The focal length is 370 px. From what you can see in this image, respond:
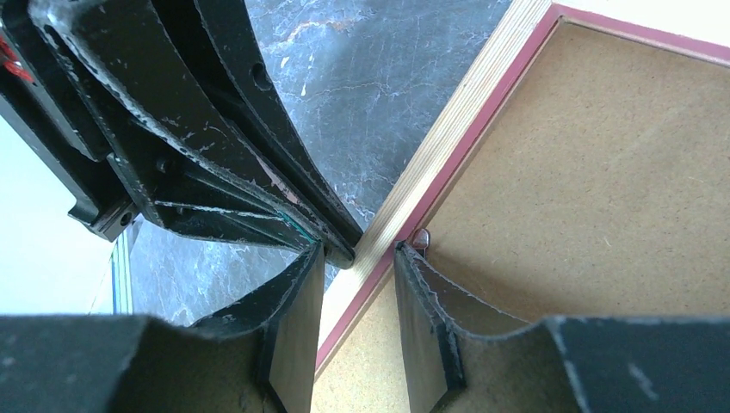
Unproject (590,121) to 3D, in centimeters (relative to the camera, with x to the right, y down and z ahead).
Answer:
(6.9, -2.6, 11.2)

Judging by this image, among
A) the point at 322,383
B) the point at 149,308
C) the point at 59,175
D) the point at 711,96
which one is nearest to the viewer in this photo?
the point at 711,96

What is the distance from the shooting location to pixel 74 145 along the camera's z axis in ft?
0.35

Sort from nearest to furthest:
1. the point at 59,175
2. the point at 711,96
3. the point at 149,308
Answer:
1. the point at 711,96
2. the point at 59,175
3. the point at 149,308

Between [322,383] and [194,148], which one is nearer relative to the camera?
[194,148]

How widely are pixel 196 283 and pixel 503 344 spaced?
1.124 ft

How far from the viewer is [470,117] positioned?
133mm

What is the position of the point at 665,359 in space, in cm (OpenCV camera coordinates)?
(2.6, 1.3, 3.1)

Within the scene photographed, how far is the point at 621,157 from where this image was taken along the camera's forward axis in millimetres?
105

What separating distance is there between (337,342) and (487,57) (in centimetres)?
13.5

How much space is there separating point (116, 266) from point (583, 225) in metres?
0.67

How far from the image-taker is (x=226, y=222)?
160mm

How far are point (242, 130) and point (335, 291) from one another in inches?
3.21

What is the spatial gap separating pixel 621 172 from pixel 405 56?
0.391ft

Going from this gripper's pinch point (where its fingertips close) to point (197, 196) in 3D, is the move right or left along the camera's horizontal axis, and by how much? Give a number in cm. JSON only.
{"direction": "left", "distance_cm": 6.1}

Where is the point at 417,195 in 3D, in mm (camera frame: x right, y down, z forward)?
(21, -5, 144)

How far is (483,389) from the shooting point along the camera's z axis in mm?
51

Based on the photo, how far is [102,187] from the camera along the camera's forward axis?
135mm

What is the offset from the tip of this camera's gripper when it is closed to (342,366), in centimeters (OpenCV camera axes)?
(-0.8, 5.6, 2.1)

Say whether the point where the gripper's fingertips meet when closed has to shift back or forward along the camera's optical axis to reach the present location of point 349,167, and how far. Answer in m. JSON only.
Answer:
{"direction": "forward", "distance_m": 0.057}

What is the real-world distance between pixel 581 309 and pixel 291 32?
270 mm

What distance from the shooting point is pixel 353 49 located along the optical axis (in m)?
0.22

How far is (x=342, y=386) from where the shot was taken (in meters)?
0.17

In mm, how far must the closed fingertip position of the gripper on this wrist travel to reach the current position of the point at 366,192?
50

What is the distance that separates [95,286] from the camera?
65.4 cm

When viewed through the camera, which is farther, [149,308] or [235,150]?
[149,308]

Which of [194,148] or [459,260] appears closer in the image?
[194,148]
